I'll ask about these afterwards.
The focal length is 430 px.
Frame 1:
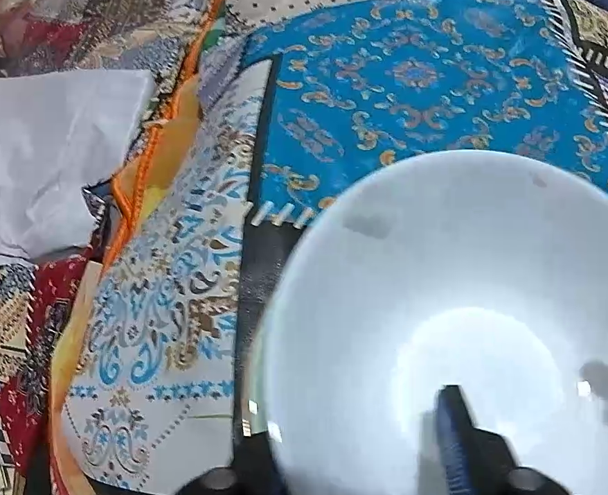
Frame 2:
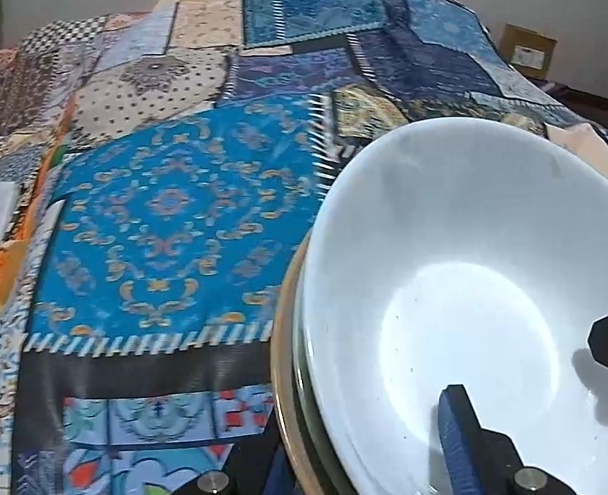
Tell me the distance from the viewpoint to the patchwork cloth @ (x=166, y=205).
0.323 m.
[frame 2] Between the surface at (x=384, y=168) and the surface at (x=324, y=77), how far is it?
0.533 m.
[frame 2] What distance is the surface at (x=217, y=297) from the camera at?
0.271 m.
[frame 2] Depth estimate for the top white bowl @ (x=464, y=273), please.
0.141 m.
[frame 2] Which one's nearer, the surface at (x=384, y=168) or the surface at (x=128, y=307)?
The surface at (x=384, y=168).
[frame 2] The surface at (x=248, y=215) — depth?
0.320 m.
